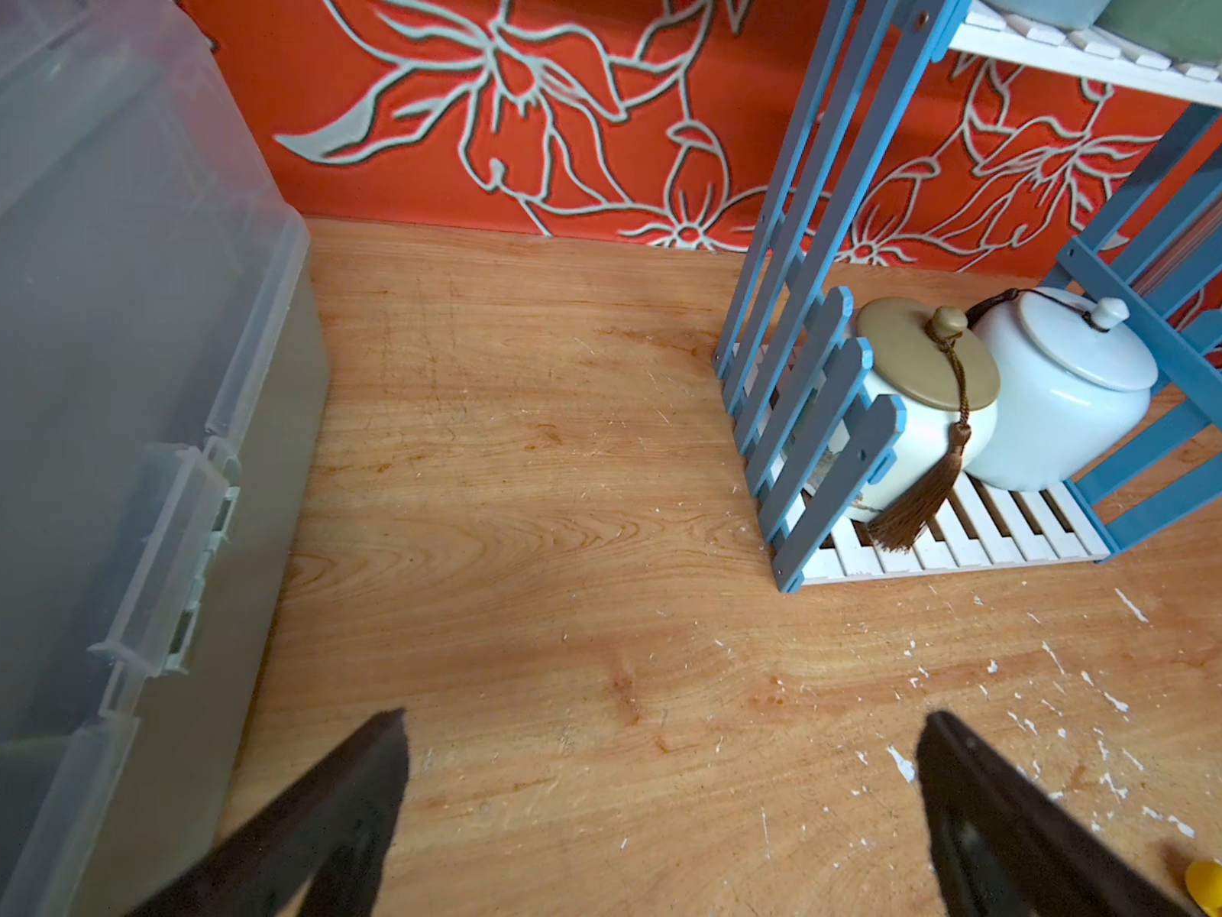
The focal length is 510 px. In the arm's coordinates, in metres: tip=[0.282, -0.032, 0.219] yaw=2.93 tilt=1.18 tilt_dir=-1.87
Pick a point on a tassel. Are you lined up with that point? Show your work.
Tassel: pixel (900, 523)
Going straight down, the gripper lands at: (576, 841)
Error right in the picture ≈ 0.195 m
Error up in the picture ≈ 0.159 m
Picture right, in the arm's axes = (cos(yaw), sin(yaw)) = (cos(2.93), sin(2.93)) = (-0.978, 0.210)
Picture up, in the arm's axes = (-sin(yaw), cos(yaw)) = (-0.210, -0.978)
Move = error right × picture right + error up × picture up = 0.195 × (-0.978, 0.210) + 0.159 × (-0.210, -0.978) = (-0.224, -0.115) m
Target = tip + move = (0.282, -0.032) + (-0.224, -0.115) = (0.058, -0.147) m
Length of the move = √((-0.224)² + (-0.115)²) = 0.252 m
Lined up (within 0.02 m)? 0.252 ≥ 0.02, so no
